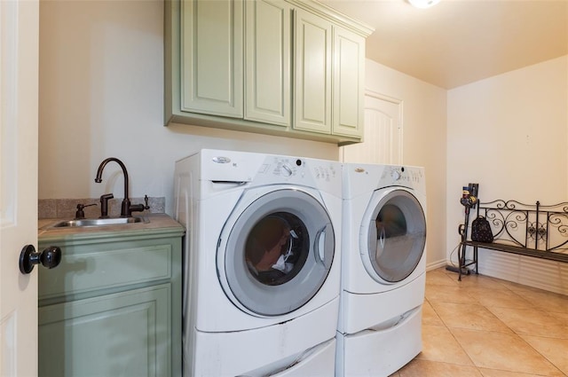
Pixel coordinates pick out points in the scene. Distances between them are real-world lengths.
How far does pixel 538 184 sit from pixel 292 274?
3.04 m

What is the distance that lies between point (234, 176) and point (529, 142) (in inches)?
131

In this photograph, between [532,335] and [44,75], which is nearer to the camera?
[44,75]

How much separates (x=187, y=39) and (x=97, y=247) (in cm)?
111

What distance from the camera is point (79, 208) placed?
1.38 meters

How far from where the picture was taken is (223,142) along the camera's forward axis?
1.89 meters

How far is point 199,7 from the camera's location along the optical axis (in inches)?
55.7

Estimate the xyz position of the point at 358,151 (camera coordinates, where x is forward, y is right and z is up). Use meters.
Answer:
(2.67, 0.75, 0.38)

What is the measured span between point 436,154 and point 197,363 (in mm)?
3439

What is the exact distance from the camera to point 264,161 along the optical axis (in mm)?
1085

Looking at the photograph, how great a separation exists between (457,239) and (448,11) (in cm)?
261

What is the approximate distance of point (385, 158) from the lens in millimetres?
2896

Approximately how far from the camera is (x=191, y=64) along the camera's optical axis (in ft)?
4.64

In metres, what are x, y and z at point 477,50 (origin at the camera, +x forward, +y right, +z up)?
(2.47, 1.82, 1.30)

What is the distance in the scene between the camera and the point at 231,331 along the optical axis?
1.04m

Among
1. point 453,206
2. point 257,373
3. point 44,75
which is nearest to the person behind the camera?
point 257,373

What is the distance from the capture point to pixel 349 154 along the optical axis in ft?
8.50

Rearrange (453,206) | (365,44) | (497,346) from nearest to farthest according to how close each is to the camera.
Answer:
(497,346), (365,44), (453,206)

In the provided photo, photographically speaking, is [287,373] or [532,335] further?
[532,335]

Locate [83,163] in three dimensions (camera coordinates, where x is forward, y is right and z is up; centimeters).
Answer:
(148, -113, 14)

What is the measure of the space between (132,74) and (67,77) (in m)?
0.33

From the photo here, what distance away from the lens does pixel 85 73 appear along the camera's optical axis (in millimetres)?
1486
